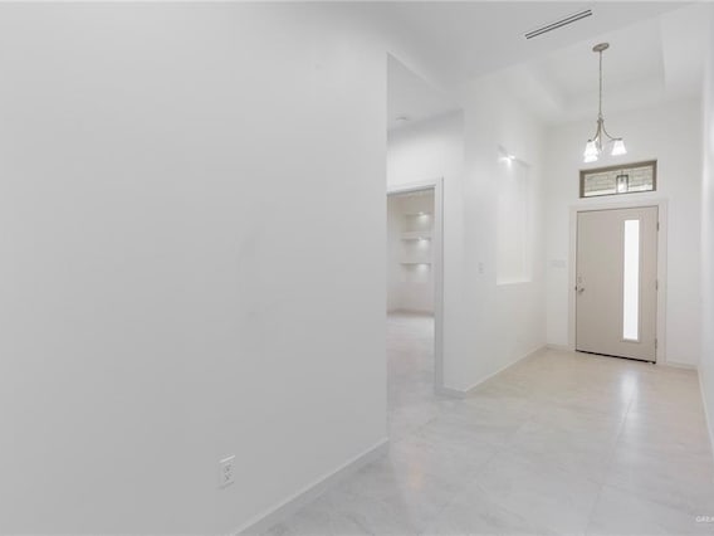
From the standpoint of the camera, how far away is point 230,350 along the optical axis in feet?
5.61

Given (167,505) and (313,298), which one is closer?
(167,505)

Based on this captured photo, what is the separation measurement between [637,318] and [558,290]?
3.37ft

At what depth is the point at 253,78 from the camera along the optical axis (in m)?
1.79

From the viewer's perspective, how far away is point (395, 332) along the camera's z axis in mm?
7444

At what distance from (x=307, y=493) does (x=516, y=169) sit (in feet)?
15.0

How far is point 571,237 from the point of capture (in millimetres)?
5427

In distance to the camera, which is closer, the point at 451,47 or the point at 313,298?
the point at 313,298

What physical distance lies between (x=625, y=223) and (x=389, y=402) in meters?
4.08

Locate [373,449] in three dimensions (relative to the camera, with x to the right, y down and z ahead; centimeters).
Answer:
(11, 121, 250)

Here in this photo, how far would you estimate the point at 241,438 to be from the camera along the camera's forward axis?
1.76 metres

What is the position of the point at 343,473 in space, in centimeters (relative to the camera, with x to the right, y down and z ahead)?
(-8, 124, 227)

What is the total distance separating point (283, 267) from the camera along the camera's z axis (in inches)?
76.0

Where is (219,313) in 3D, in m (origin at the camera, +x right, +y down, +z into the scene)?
(-0.60, 0.20, 1.67)

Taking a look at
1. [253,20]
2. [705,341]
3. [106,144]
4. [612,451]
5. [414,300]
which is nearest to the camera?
[106,144]

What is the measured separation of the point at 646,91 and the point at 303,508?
5757 millimetres

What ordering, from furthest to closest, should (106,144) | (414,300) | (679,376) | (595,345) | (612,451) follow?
1. (414,300)
2. (595,345)
3. (679,376)
4. (612,451)
5. (106,144)

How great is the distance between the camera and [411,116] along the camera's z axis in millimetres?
3744

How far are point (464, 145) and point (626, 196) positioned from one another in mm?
2971

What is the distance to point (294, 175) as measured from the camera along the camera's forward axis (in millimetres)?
1983

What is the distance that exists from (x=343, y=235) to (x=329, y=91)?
2.73ft

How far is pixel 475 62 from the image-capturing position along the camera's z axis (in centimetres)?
301

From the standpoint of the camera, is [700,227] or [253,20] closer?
[253,20]
